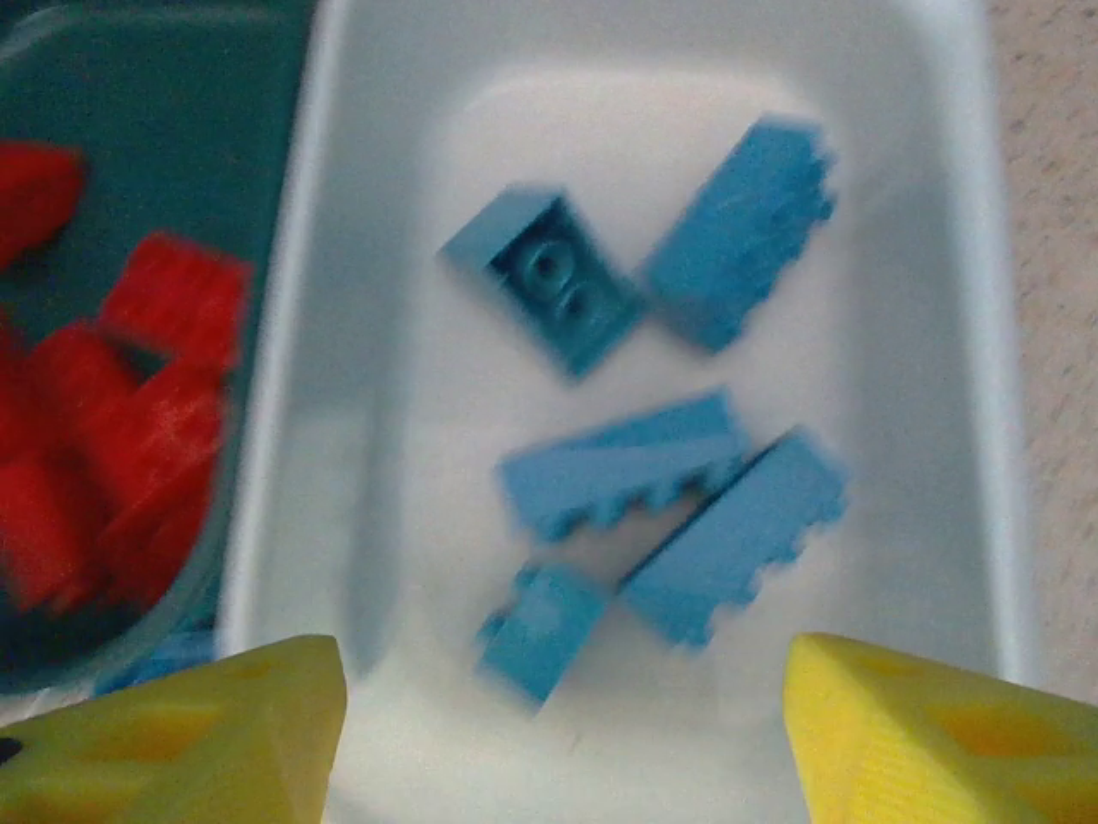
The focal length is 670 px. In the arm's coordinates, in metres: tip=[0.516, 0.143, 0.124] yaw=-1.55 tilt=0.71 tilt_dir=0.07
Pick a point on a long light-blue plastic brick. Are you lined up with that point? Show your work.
Long light-blue plastic brick: at (707, 567)
Going straight down, the gripper lands at: (573, 634)
Offset right in the picture ~ 0.034 m
Offset up in the picture ~ 0.015 m
Picture right, in the arm's axes = (cos(yaw), sin(yaw)) = (cos(-1.55), sin(-1.55)) = (0.021, -1.000)
Picture up, in the arm's axes = (-sin(yaw), cos(yaw)) = (1.000, 0.021)
Move = offset right * picture right + offset up * picture up = 0.034 * (0.021, -1.000) + 0.015 * (1.000, 0.021) = (0.016, -0.034) m
Target = tip + move = (0.516, 0.143) + (0.016, -0.034) = (0.532, 0.109) m
Distance to move = sqrt(0.016**2 + (-0.034)**2) = 0.038 m
Lined up (within 0.02 m)? 0.038 >= 0.02, so no
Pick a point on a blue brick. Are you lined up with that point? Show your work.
Blue brick: at (527, 244)
Going straight down, the gripper lands at: (573, 634)
Offset right in the picture ~ -0.010 m
Offset up in the picture ~ 0.101 m
Picture right, in the arm's axes = (cos(yaw), sin(yaw)) = (cos(-1.55), sin(-1.55)) = (0.021, -1.000)
Picture up, in the arm's axes = (-sin(yaw), cos(yaw)) = (1.000, 0.021)
Move = offset right * picture right + offset up * picture up = -0.010 * (0.021, -1.000) + 0.101 * (1.000, 0.021) = (0.101, 0.012) m
Target = tip + move = (0.516, 0.143) + (0.101, 0.012) = (0.617, 0.155) m
Distance to move = sqrt(0.101**2 + 0.012**2) = 0.102 m
Lined up (within 0.02 m)? 0.102 >= 0.02, so no
